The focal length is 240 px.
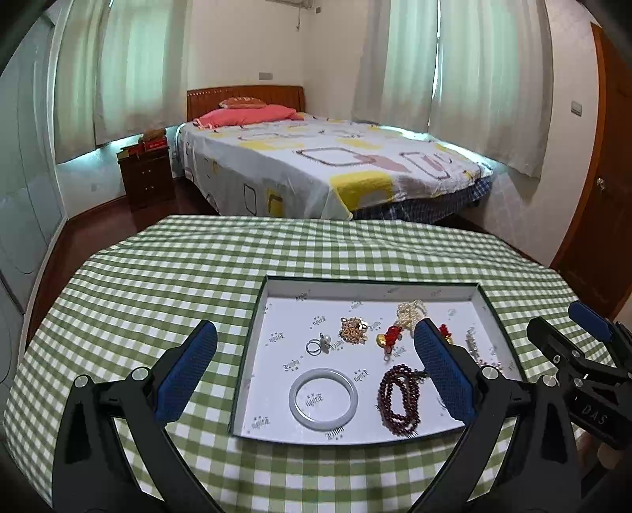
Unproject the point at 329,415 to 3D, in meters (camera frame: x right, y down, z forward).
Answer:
(0.013, 0.159, 0.202)

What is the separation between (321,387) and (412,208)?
70.7cm

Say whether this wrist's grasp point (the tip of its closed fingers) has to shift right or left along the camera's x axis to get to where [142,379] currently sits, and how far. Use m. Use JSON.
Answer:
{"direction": "left", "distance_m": 0.060}

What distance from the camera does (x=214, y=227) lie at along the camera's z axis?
20.66 inches

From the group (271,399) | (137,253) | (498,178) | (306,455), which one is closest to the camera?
(306,455)

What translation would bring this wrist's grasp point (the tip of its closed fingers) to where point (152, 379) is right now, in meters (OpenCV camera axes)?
(-0.057, 0.009, -0.068)

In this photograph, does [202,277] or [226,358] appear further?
[202,277]

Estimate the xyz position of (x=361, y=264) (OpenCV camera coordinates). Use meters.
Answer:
(0.075, 0.017, 0.402)

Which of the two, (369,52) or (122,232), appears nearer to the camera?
(122,232)

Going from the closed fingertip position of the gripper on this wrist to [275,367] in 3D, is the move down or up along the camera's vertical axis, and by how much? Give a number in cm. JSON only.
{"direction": "down", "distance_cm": 9.0}

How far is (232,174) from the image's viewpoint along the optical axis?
928 mm

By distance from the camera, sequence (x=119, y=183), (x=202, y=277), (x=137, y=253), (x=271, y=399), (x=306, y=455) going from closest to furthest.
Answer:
1. (x=306, y=455)
2. (x=271, y=399)
3. (x=202, y=277)
4. (x=137, y=253)
5. (x=119, y=183)

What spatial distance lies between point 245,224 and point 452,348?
51.6cm

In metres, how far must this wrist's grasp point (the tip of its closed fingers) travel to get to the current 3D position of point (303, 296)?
0.206

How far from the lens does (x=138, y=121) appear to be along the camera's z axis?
4.799 ft

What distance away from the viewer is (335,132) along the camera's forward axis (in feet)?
4.293

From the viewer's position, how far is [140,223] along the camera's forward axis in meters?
1.469

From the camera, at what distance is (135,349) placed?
23.3cm

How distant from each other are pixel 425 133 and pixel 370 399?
6.266 ft

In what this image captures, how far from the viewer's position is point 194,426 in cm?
17.6

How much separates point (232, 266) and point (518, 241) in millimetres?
1802

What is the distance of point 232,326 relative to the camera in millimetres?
288

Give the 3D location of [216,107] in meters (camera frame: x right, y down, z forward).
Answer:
(-0.973, -1.426, 1.908)

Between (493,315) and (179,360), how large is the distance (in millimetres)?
370

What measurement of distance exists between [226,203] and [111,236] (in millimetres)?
1103

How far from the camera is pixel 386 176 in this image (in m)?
0.639
